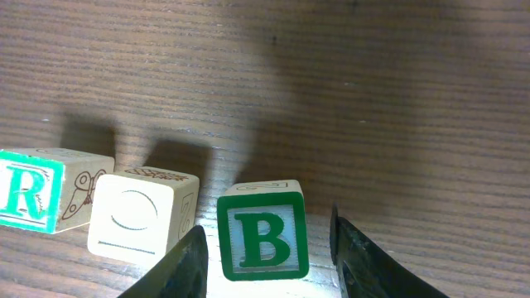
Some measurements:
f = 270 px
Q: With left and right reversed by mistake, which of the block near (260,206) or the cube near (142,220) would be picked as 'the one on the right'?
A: the cube
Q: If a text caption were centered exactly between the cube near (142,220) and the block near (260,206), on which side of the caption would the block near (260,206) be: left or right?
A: right
